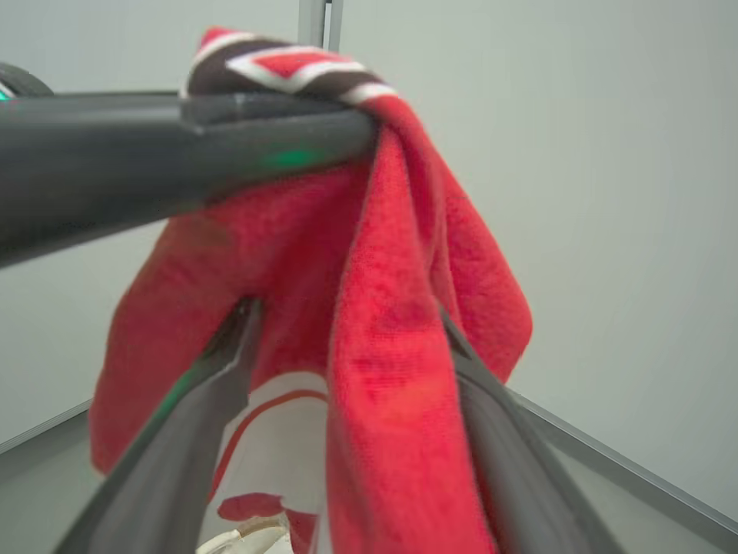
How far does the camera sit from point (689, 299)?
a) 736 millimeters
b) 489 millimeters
b) 489 millimeters

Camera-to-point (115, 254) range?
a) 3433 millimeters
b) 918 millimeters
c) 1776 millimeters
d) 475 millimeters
d) 475 millimeters

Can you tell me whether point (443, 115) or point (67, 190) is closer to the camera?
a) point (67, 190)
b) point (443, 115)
a) point (67, 190)

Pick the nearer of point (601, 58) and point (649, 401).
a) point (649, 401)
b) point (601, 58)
b) point (601, 58)

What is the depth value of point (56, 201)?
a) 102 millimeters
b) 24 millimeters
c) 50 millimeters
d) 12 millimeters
c) 50 millimeters

